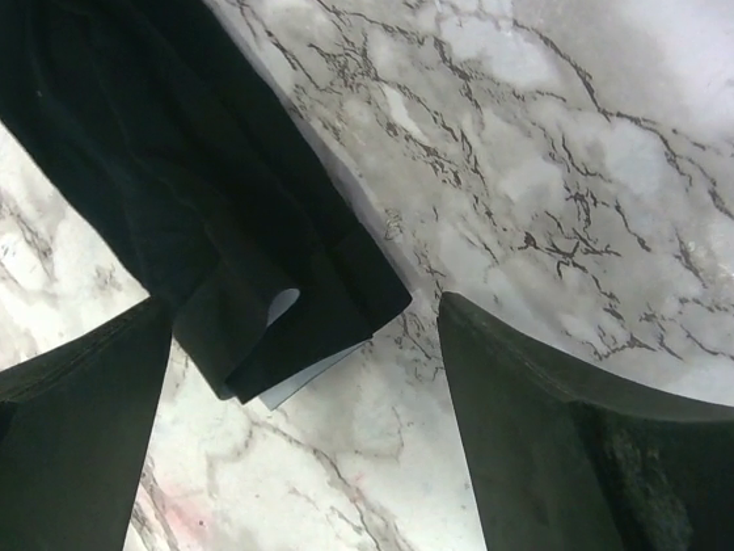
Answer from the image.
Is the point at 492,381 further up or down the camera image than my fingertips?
The point at 492,381 is further down in the camera image.
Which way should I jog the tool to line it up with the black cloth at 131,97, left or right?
From what I can see, left.
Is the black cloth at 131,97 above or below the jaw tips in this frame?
In the frame, the black cloth at 131,97 is above the jaw tips.
